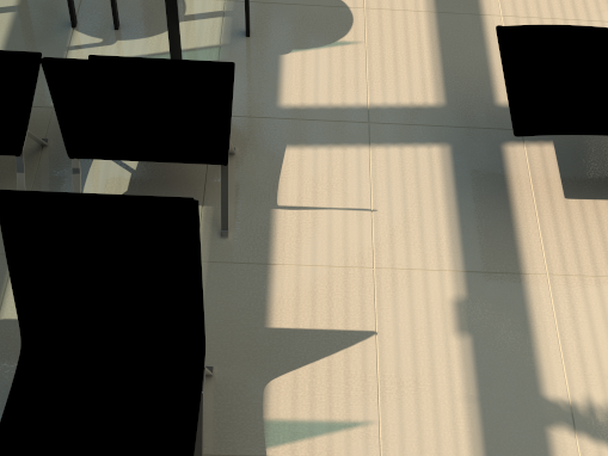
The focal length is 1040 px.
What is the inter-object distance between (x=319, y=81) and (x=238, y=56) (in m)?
0.50

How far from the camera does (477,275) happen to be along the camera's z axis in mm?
4953

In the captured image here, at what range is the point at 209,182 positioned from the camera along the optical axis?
17.8 feet

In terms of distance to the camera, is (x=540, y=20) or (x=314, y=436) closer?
(x=314, y=436)

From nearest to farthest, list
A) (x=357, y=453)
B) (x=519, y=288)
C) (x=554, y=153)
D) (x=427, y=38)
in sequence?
(x=357, y=453) → (x=519, y=288) → (x=554, y=153) → (x=427, y=38)

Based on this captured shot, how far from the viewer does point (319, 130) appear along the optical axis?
5776mm

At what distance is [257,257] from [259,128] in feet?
3.26

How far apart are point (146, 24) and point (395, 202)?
201 centimetres

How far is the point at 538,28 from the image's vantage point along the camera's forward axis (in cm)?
571

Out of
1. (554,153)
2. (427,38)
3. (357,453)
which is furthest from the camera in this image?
(427,38)

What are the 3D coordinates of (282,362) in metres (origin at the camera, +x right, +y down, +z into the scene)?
(-0.10, 0.56, 4.50)

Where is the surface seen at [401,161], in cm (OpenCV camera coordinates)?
(51, -33, 560)

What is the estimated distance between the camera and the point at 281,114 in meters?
5.88

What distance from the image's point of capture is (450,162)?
18.4ft

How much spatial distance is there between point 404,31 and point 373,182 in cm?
142

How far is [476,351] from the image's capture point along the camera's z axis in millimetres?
4569

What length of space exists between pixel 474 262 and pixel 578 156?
1.05 meters

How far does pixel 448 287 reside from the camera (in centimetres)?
489

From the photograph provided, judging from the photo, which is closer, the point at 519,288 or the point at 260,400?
the point at 260,400

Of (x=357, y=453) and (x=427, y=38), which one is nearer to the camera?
(x=357, y=453)

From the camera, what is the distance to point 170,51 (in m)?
6.10

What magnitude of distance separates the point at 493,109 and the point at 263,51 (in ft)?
4.39

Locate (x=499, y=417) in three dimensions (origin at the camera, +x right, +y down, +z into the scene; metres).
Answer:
(0.82, 0.76, 4.28)
